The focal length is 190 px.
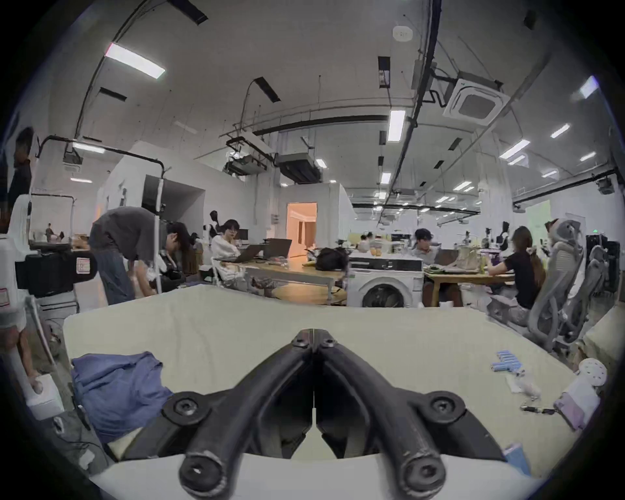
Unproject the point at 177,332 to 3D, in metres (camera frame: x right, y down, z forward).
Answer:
(-0.522, 0.318, 0.544)

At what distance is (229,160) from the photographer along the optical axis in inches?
211.40

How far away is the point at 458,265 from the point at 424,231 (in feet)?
3.232

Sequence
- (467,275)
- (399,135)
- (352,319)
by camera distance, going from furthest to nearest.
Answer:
(399,135) > (467,275) > (352,319)

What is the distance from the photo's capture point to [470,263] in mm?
1122

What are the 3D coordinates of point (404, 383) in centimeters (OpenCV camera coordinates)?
(24.6, 35.9, 37.3)

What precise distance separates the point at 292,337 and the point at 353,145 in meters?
8.075

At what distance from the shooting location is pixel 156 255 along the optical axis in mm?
935

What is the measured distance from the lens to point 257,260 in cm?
157.9

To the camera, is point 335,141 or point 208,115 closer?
point 208,115

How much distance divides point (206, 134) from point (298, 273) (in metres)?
7.762

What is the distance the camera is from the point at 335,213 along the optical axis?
21.066ft

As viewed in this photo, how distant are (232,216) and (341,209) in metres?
3.810

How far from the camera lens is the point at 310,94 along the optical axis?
414.0cm

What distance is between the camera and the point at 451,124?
4.183 meters

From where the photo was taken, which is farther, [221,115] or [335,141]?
[335,141]

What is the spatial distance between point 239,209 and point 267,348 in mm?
6051

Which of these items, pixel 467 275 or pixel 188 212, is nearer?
pixel 467 275

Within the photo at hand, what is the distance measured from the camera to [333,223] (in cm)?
645.1

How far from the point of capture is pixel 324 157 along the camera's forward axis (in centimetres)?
786.8

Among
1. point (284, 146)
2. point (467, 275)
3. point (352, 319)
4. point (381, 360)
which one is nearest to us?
point (381, 360)

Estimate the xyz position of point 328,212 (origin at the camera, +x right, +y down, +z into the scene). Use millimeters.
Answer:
(560, -1328, 6449)

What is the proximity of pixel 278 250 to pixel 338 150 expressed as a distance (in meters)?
7.268
